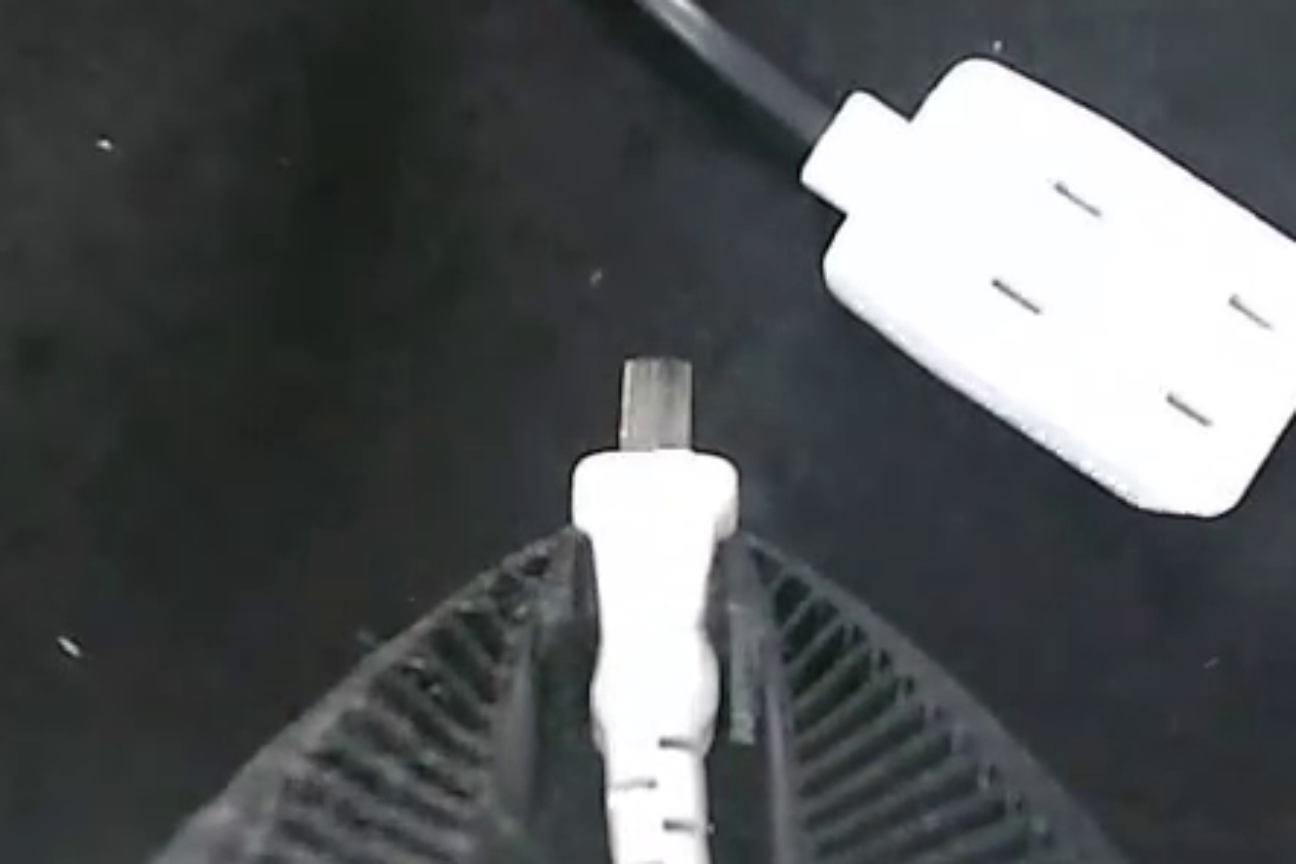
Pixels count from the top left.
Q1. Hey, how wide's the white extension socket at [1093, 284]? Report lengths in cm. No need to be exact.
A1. About 3 cm, judging by the image.

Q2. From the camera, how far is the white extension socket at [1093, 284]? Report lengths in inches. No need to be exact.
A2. It's about 5 in away.

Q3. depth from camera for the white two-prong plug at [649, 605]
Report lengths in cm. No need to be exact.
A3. Looks like 12 cm.

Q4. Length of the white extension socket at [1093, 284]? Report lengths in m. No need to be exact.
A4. About 0.06 m, I think.

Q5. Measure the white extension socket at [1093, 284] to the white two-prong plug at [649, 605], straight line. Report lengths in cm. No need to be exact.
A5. roughly 6 cm

